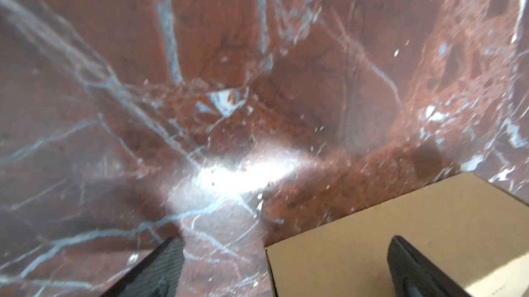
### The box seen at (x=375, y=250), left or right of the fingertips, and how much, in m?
Roughly 0.048 m to the right for the box seen at (x=375, y=250).

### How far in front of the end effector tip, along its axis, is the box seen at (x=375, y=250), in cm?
Around 0.9 cm to go.

